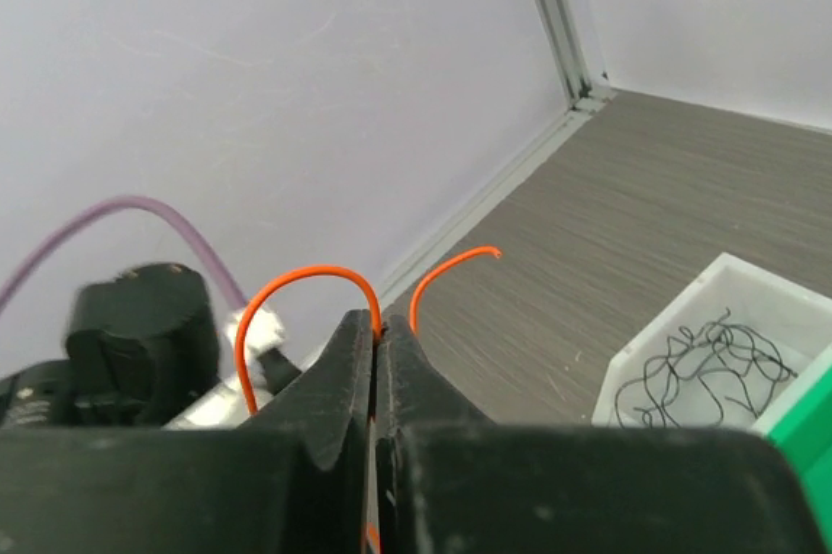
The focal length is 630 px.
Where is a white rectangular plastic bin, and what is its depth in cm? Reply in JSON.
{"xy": [710, 380], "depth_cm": 54.5}
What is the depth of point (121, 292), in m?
0.305
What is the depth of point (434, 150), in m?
0.863
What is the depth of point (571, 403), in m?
0.590
